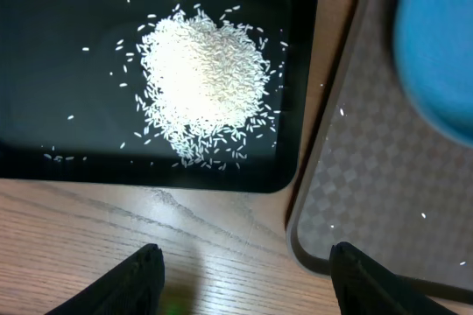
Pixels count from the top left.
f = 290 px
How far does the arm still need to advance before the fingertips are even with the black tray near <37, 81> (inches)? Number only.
7
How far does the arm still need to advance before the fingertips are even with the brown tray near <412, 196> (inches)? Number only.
7
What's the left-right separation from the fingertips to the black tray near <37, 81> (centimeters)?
18 left
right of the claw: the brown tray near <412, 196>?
Yes
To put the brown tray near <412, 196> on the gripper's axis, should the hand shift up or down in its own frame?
down
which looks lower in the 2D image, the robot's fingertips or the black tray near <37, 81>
The robot's fingertips
